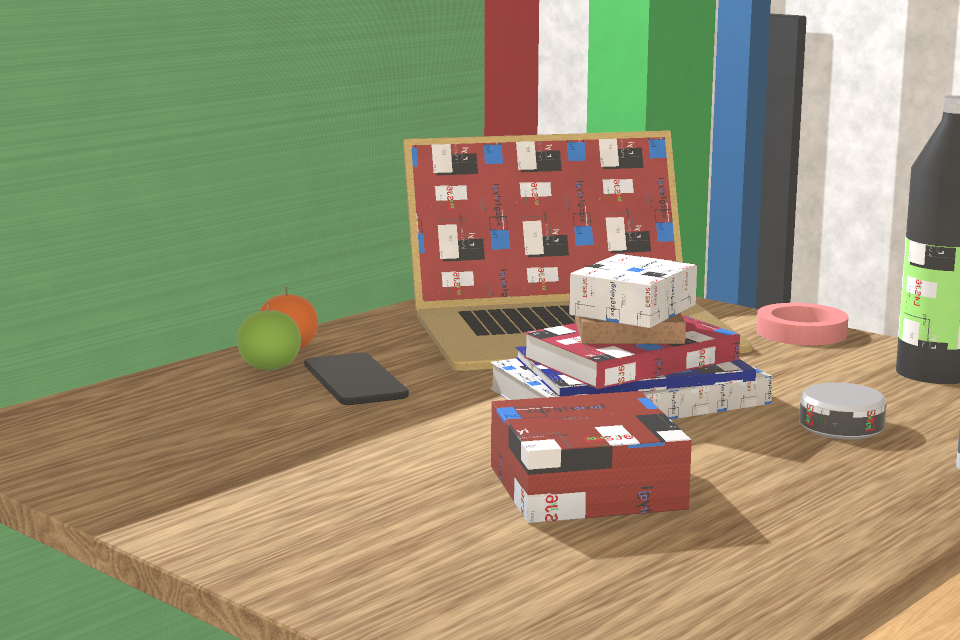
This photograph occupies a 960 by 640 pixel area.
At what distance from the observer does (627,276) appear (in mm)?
1624

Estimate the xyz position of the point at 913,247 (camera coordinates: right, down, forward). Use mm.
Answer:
(475, -79, 1724)

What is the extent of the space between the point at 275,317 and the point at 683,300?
455 mm

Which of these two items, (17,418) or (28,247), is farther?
(28,247)

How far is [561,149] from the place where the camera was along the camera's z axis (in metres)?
2.057

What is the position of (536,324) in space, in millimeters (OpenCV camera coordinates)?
(69, 5, 1921)

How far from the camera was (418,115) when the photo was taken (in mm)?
2212

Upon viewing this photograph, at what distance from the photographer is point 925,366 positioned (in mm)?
1738

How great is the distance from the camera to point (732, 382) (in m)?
1.638

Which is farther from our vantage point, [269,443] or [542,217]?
[542,217]

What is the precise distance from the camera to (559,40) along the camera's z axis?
4961mm

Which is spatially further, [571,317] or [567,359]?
[571,317]

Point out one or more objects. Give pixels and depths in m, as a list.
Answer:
- phone (356, 378): 1.725 m
- can (842, 410): 1.551 m

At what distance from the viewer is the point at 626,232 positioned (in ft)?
6.766

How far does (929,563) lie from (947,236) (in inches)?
20.65

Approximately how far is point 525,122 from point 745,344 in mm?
2288

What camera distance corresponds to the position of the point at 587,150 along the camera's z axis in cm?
206.5

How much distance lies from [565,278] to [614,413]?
621mm
